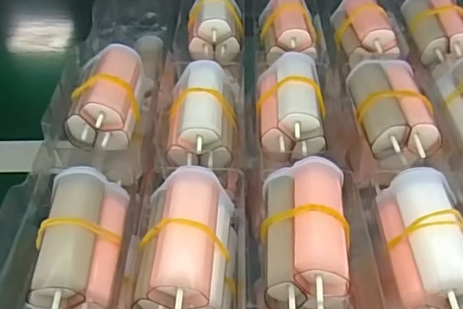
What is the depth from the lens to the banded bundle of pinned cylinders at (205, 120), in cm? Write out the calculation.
Opposite edges: (210, 60), (203, 164)
Physical span across the line of sight ≈ 5.8 cm
Span in pixels = √((210 - 203)² + (164 - 60)²) = 104 px
Focal length ≈ 510 px
Depth = focal length × physical span / span in pixels = 510 × 5.8 / 104 = 28.4 cm
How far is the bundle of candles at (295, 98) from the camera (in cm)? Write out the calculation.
Opposite edges: (284, 52), (296, 158)
Physical span across the line of sight ≈ 5.9 cm
Span in pixels = √((296 - 284)² + (158 - 52)²) = 107 px
Depth = focal length × physical span / span in pixels = 510 × 5.9 / 107 = 28.1 cm
